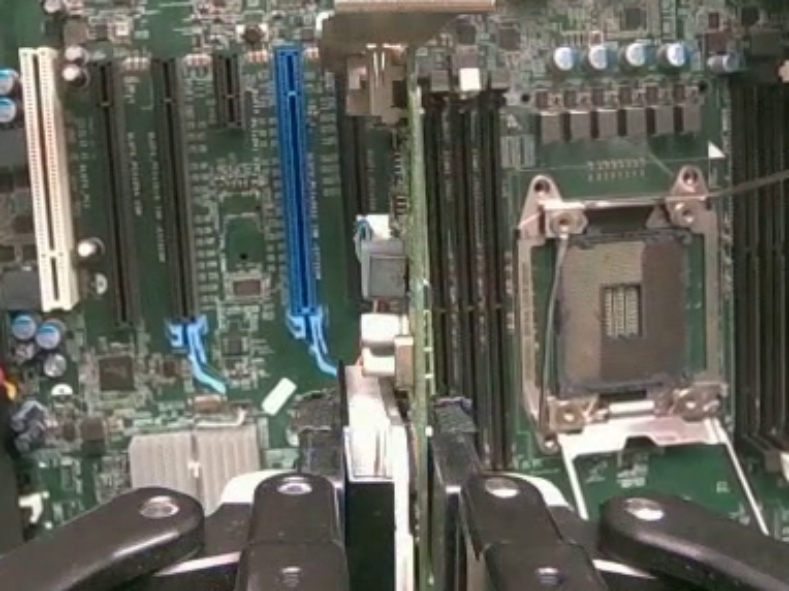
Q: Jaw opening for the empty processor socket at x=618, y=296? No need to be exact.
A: 5 centimetres
